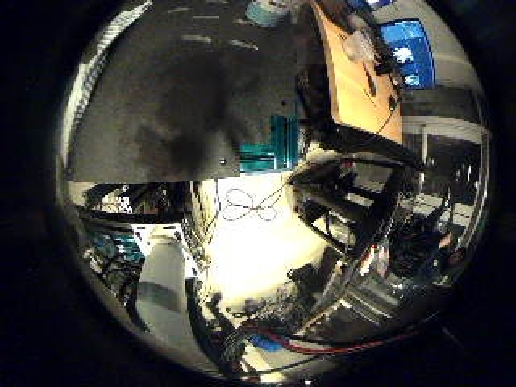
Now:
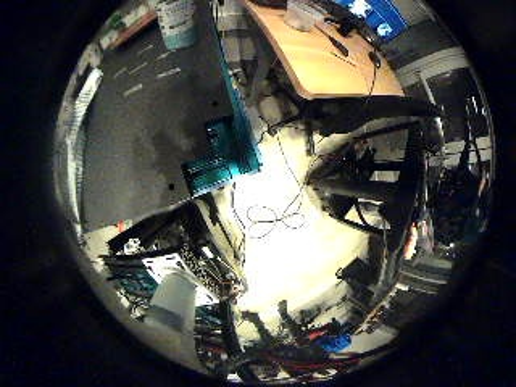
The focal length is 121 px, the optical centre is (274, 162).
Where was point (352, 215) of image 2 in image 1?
[319, 223]
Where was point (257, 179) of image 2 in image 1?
hidden
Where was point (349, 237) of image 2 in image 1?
[308, 243]
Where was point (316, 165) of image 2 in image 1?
[303, 169]
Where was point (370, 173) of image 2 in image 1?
[345, 192]
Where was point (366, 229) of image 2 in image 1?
[330, 239]
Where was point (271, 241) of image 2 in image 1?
[241, 226]
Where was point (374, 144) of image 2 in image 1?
[357, 169]
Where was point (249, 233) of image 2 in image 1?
[223, 212]
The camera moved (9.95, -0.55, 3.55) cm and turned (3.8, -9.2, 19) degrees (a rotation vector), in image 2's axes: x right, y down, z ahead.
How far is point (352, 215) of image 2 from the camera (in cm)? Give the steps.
In image 1: (319, 223)
Lens distortion: too large to triangulate
Estimated depth ≈ 132.9 cm
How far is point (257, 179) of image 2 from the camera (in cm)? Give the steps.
In image 1: hidden, so can't triangulate
Estimated depth ≈ 97.2 cm
